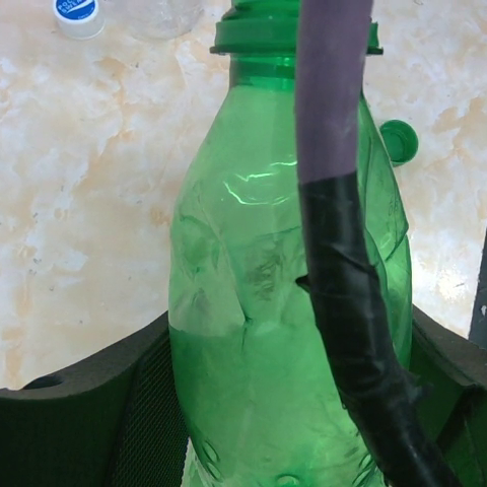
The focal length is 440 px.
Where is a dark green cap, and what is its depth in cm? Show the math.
Location: (398, 132)
Edge pixels: (392, 120), (409, 160)
Size in the image = √((409 − 392)² + (160 − 120)²) = 43 px
Actual size ≈ 3.0 cm
Depth = focal length × actual size / size in the image = 440 × 3.0 / 43 = 30.7 cm
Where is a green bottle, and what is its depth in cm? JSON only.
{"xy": [272, 430], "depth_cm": 9.3}
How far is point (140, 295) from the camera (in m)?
0.256
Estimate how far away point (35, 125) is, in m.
0.276
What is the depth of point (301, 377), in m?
0.089
